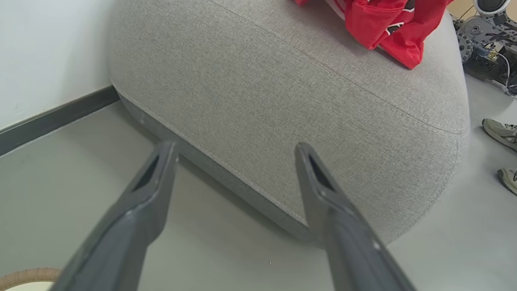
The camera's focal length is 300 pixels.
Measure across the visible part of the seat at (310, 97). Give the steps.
Physical span ~ 51.8 cm
Endpoints: (114, 6), (458, 166)
Apparent span = sqrt((458 - 114)**2 + (166 - 6)**2) = 379 px
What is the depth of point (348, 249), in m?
0.077
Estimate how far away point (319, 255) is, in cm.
54.8
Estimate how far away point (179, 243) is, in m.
0.479
